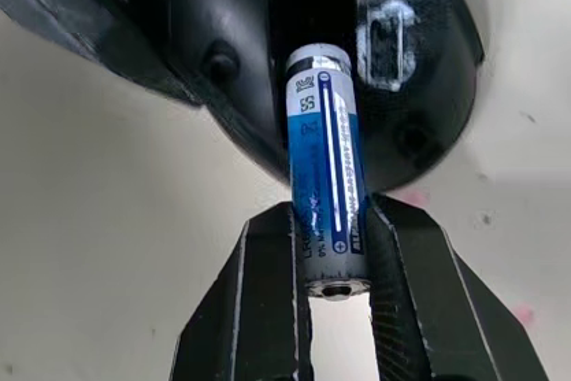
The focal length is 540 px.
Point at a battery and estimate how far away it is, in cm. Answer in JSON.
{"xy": [329, 199], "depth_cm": 9.4}
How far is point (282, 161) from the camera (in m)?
0.11
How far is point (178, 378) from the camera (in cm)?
6.1
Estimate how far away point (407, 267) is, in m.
0.07
